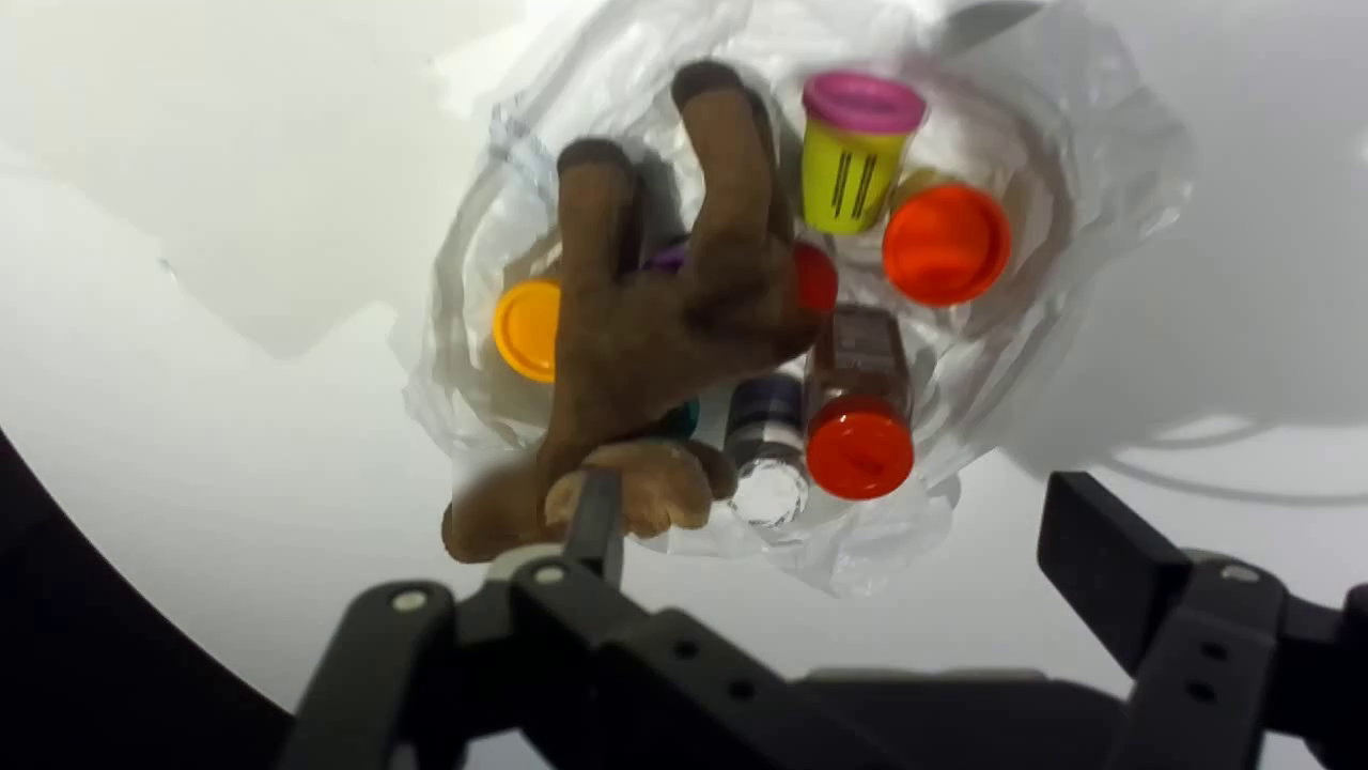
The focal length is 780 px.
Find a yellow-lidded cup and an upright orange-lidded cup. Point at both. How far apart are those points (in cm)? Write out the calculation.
Yellow-lidded cup: at (527, 328), depth ≈ 37.8 cm
Upright orange-lidded cup: at (946, 243), depth ≈ 33.2 cm
Gap across the image ≈ 19.0 cm
Depth gap = 37.8 − 33.2 = 4.6 cm
Total distance = √(gap across the image² + depth gap²) = √(19.0² + 4.6²) = 19.5 cm
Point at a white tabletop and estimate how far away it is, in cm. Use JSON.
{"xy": [1273, 256], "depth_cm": 36.7}
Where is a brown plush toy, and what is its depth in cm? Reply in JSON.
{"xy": [642, 341], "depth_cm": 28.7}
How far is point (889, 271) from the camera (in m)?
0.342
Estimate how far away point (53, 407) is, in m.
0.535
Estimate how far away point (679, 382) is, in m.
0.291
